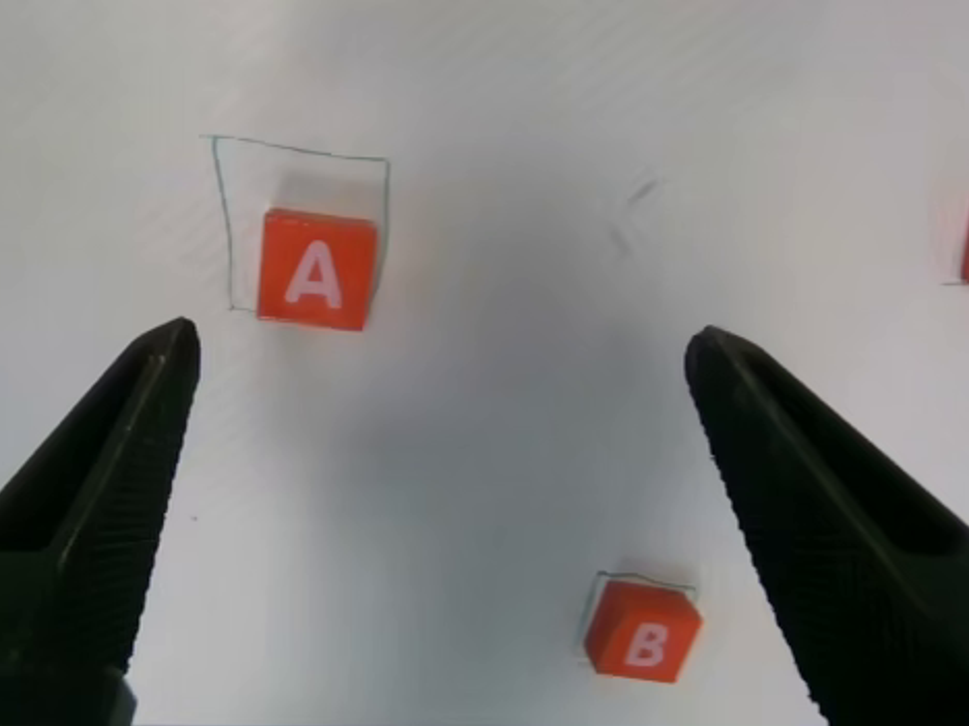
Please work out how wide the block @ x=321, y=249 is. (in centimetres) Tell me briefly. About 3.1 centimetres across.
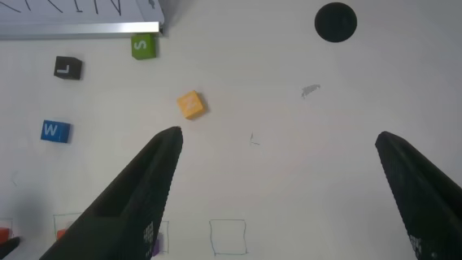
Please work out how wide the square @ x=226, y=228 is. (in centimetres) Tell me briefly. About 4.6 centimetres across.
